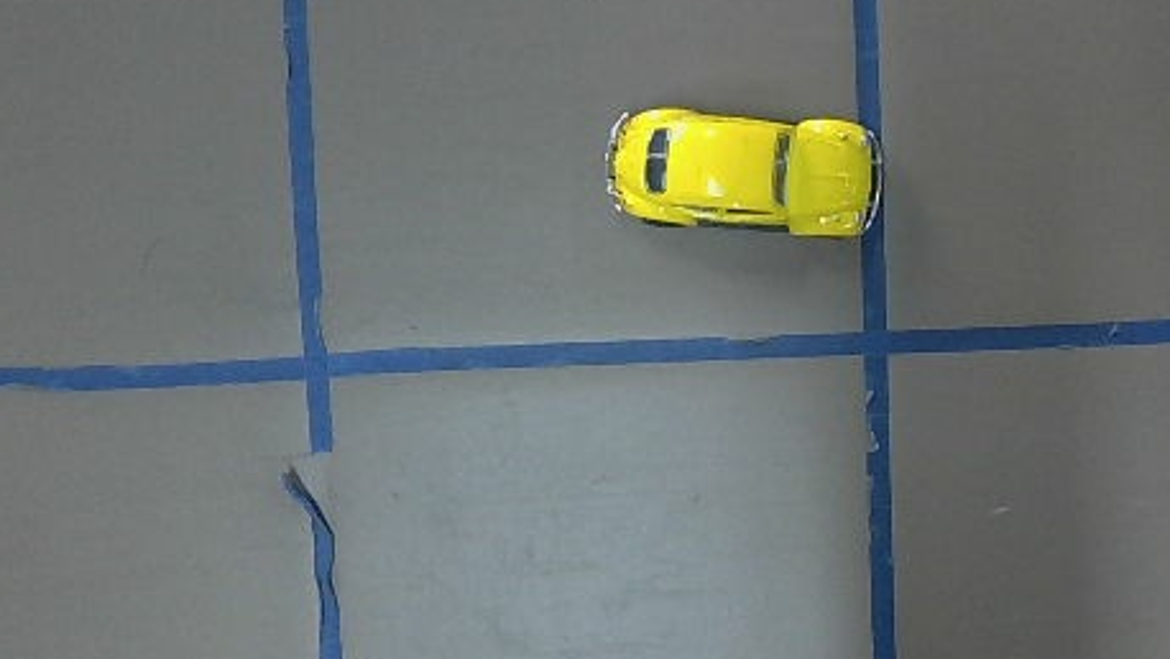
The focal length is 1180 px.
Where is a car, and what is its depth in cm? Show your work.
Pixel: (742, 172)
Edge pixels: (606, 163), (881, 181)
Span in pixels = √((881 − 606)² + (181 − 163)²) = 276 px
Real span ≈ 11.3 cm
Distance = focal length × real span ÷ span in pixels = 1180 × 11.3 ÷ 276 = 48.3 cm
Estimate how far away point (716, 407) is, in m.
0.51
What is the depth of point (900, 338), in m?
0.50
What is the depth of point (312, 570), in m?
0.51
